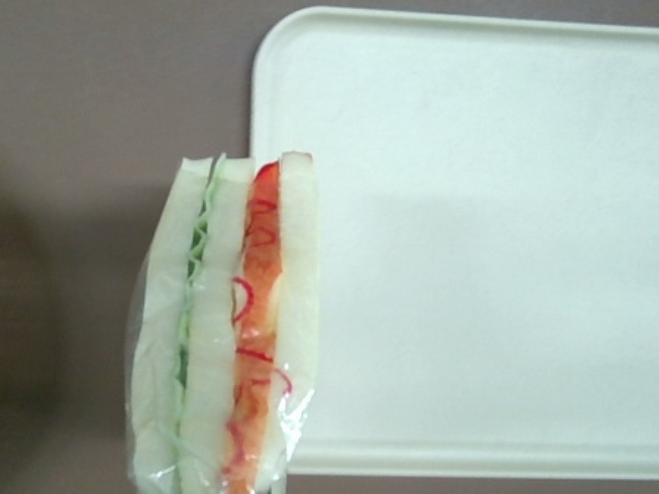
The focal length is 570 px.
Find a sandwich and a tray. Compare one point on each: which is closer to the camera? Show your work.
Sandwich: pixel (230, 371), depth ≈ 14.6 cm
Tray: pixel (514, 238), depth ≈ 33.3 cm
Comparison: 14.6 < 33.3
Closer to the camera: sandwich
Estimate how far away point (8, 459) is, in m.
0.36
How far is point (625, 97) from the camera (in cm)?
31.3
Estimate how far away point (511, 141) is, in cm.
31.8
